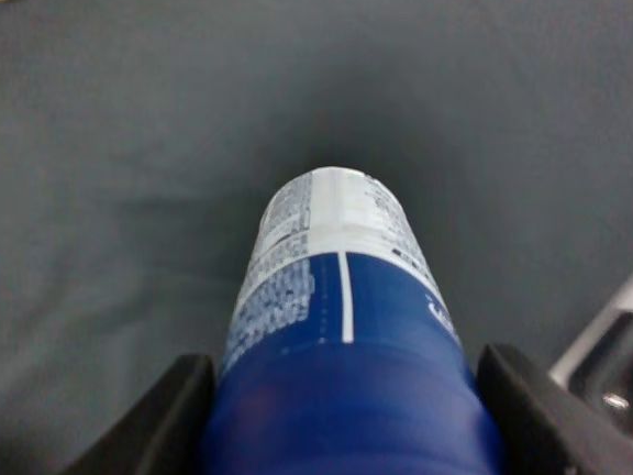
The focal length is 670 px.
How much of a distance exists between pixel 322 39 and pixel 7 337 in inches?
7.88

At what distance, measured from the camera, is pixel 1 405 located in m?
0.32

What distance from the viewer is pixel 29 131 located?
29.5cm

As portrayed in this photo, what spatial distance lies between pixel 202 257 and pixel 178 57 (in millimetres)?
92

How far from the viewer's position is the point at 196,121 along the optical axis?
1.007ft

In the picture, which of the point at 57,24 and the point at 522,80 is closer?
the point at 57,24

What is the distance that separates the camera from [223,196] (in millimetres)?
314

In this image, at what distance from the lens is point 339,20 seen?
1.014 ft

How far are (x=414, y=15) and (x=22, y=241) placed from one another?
209 millimetres

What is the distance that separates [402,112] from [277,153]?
2.52 inches

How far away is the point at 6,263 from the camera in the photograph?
305 millimetres

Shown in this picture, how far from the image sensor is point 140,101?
30.2 centimetres

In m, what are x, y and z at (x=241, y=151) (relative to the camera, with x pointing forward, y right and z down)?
(0.313, -0.035, -0.041)

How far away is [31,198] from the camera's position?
30.1cm

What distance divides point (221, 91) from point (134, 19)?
0.157 ft

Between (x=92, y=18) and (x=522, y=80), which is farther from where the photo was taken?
(x=522, y=80)

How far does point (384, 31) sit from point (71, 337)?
0.674 ft

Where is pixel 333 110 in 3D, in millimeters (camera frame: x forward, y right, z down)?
(319, 8, -61)

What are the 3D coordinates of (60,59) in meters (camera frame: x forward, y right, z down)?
(0.290, -0.111, -0.077)

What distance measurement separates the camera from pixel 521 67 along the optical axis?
325mm
